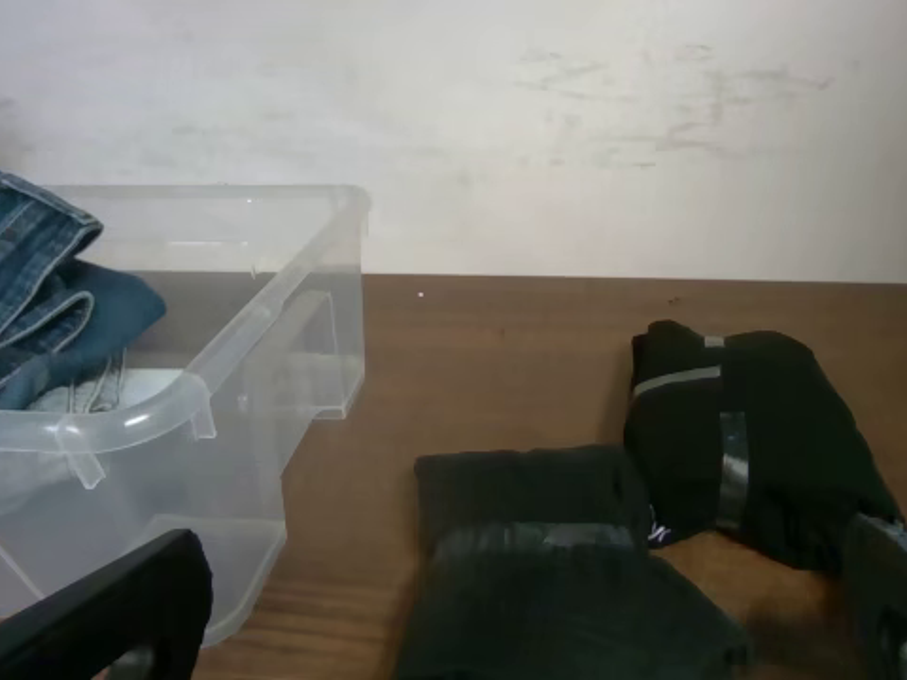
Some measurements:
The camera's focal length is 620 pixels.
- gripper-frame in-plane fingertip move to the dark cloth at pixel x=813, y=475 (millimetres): right 151, down 112
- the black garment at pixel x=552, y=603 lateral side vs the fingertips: right
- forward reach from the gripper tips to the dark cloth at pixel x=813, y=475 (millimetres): 170
